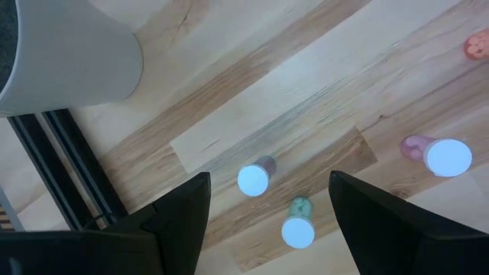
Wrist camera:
### left/right + up/down from the gripper's centerline to the white pot at (69, 53)
(Unit: inches) No need to be exact.
6 left and 2 up

### how far is the white pot at (69, 53) in front of gripper along the direction its pointing
(Unit: inches) No need to be exact. Number only.
4

